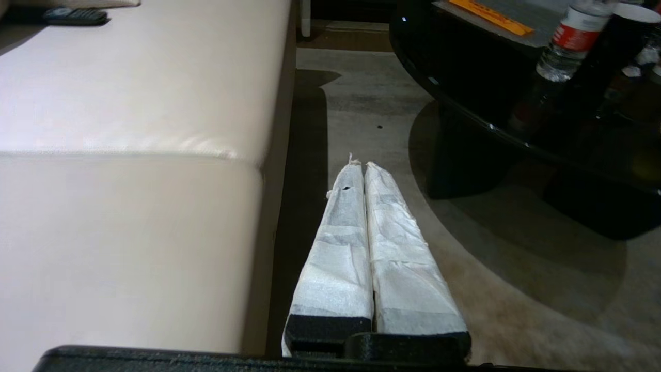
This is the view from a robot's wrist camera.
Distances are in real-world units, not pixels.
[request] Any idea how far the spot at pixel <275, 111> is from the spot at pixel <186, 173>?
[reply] 20.0 cm
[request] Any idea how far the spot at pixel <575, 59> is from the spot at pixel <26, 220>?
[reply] 84.9 cm
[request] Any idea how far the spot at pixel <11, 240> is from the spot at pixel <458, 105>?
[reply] 61.7 cm
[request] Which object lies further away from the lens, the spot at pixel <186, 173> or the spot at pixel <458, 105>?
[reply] the spot at pixel <458, 105>
